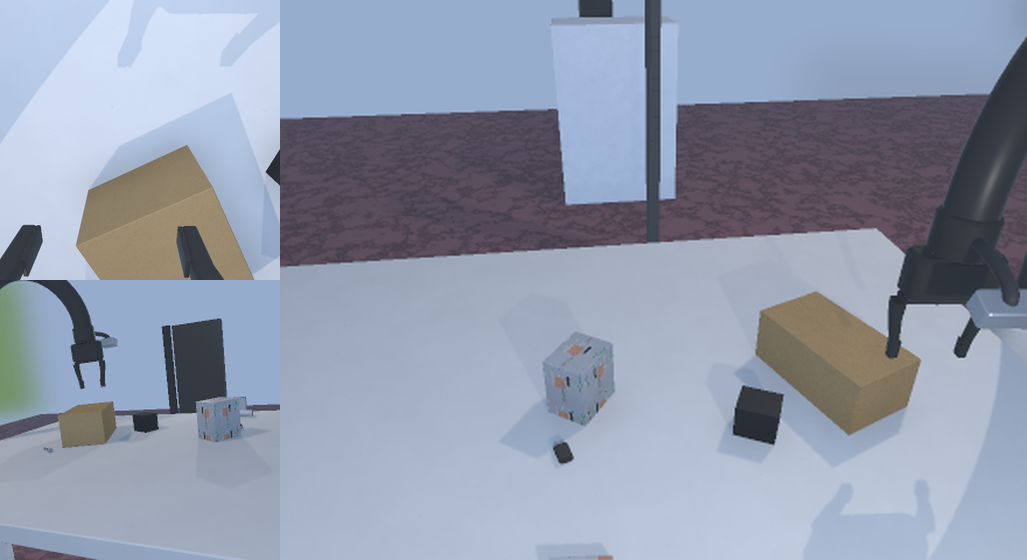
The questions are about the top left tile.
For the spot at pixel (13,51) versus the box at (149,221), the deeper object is the spot at pixel (13,51).
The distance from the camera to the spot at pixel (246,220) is 31.0 cm.
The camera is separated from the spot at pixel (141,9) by 23.0 cm.
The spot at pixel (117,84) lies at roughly 25.0 cm from the camera.
